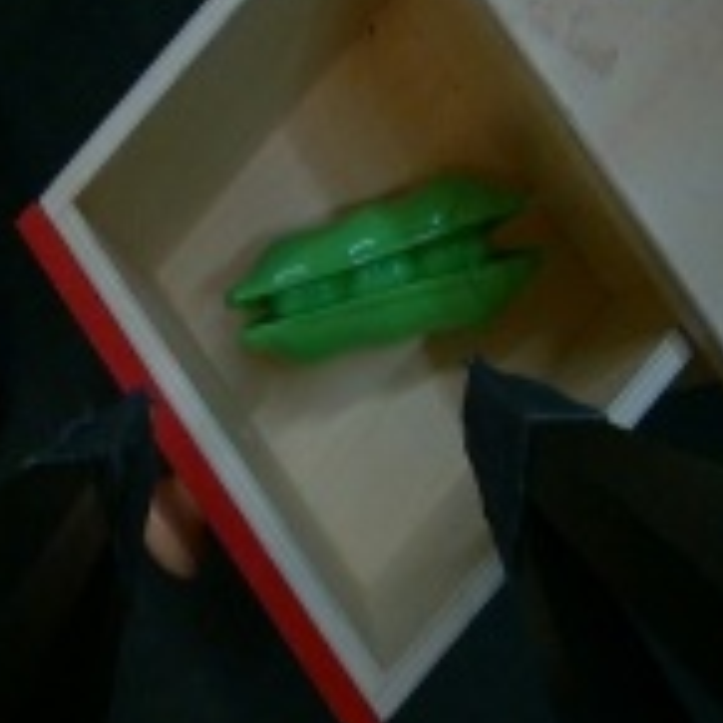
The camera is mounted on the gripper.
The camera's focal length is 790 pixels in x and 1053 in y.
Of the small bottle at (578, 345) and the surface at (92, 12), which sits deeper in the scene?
This photo doesn't show any small bottle.
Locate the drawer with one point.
(281, 336)
